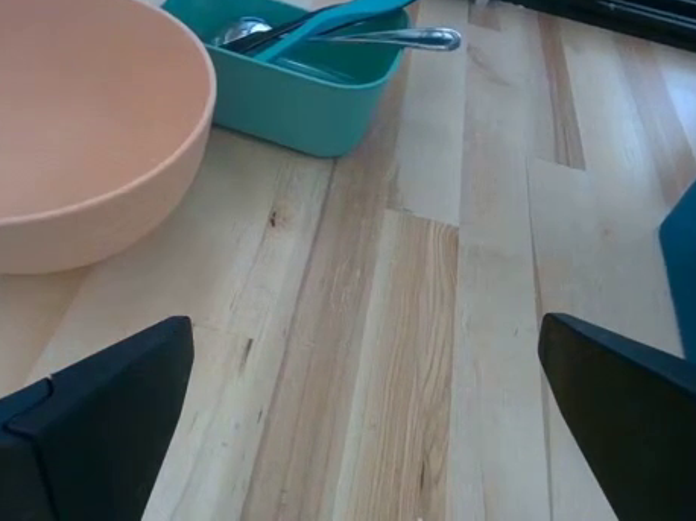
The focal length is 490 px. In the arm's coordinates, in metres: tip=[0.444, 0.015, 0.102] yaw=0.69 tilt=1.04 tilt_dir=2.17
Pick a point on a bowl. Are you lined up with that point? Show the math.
Bowl: at (28, 85)
Going straight down, the gripper lands at: (317, 476)
Error right in the image: about -0.154 m
Error up in the image: about 0.166 m
Image right, in the arm's axes = (cos(yaw), sin(yaw)) = (cos(0.69), sin(0.69)) = (0.771, 0.637)
Image up, in the arm's axes = (-sin(yaw), cos(yaw)) = (-0.637, 0.771)
Move = error right * image right + error up * image up = -0.154 * (0.771, 0.637) + 0.166 * (-0.637, 0.771) = (-0.224, 0.030) m
Target = tip + move = (0.444, 0.015) + (-0.224, 0.030) = (0.220, 0.045) m
Length of the move = sqrt((-0.224)^2 + 0.030^2) = 0.226 m
Lined up (within 0.02 m)? 0.226 >= 0.02, so no
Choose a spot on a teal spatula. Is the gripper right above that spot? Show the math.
Teal spatula: at (365, 6)
Going straight down, the gripper lands at: (317, 476)
Error right in the image: about 0.016 m
Error up in the image: about 0.237 m
Image right, in the arm's axes = (cos(yaw), sin(yaw)) = (cos(0.69), sin(0.69)) = (0.771, 0.637)
Image up, in the arm's axes = (-sin(yaw), cos(yaw)) = (-0.637, 0.771)
Move = error right * image right + error up * image up = 0.016 * (0.771, 0.637) + 0.237 * (-0.637, 0.771) = (-0.139, 0.193) m
Target = tip + move = (0.444, 0.015) + (-0.139, 0.193) = (0.305, 0.208) m
Length of the move = sqrt((-0.139)^2 + 0.193^2) = 0.238 m
Lined up (within 0.02 m)? 0.238 >= 0.02, so no
